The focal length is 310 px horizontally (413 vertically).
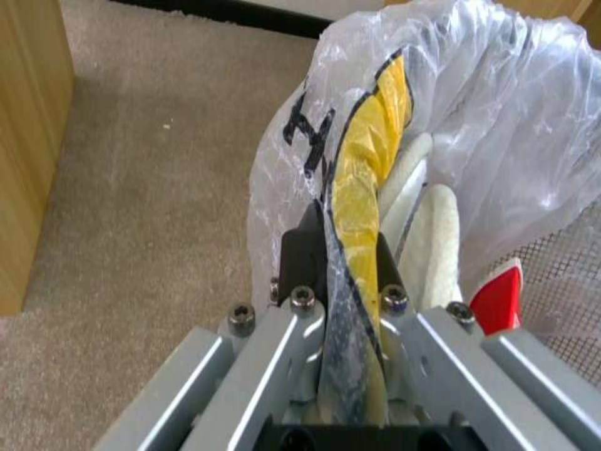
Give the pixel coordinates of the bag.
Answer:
[501,125]

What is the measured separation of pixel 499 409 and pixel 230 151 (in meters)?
0.616

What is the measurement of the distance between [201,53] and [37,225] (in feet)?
1.635

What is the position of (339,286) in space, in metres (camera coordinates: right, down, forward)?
(0.013, 0.014, 0.100)

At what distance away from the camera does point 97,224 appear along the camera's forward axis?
0.472 meters

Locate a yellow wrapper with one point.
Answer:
(369, 156)

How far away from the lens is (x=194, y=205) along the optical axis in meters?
0.542

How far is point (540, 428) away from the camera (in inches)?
2.37

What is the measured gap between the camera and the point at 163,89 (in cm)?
67.0

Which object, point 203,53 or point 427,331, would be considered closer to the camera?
point 427,331

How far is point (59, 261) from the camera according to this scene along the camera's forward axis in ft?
1.412

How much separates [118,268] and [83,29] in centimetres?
51.7

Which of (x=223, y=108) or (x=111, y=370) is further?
(x=223, y=108)

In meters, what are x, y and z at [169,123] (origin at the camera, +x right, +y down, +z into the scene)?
(-0.265, -0.162, 0.623)

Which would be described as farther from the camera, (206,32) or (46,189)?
(206,32)

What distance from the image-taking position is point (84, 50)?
66.1 centimetres

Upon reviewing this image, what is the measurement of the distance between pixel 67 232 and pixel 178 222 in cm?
15.6

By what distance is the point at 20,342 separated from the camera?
1.216 ft

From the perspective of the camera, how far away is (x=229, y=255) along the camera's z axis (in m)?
0.512
